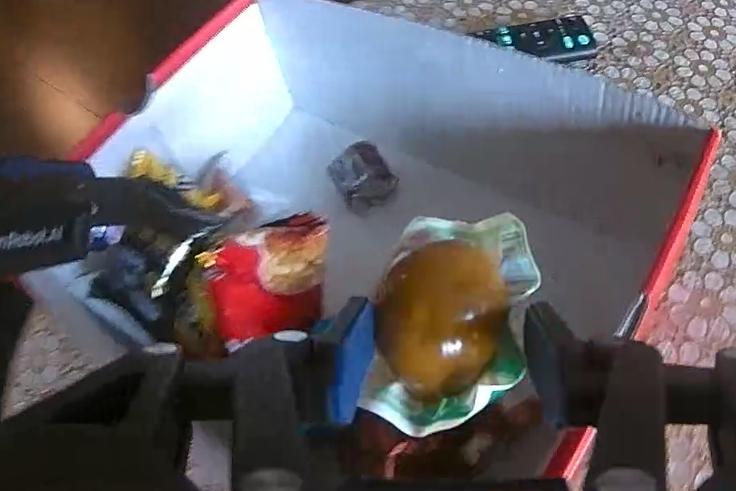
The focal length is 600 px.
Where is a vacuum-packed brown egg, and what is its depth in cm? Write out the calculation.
Position in the image: (439, 305)
Edges: (418, 249), (466, 389)
Apparent span = √((466 − 418)² + (389 − 249)²) = 148 px
Real span ≈ 3.7 cm
Depth = focal length × real span ÷ apparent span = 600 × 3.7 ÷ 148 = 15.0 cm
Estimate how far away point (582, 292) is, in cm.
30.8
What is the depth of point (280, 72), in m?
0.393
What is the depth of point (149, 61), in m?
1.373
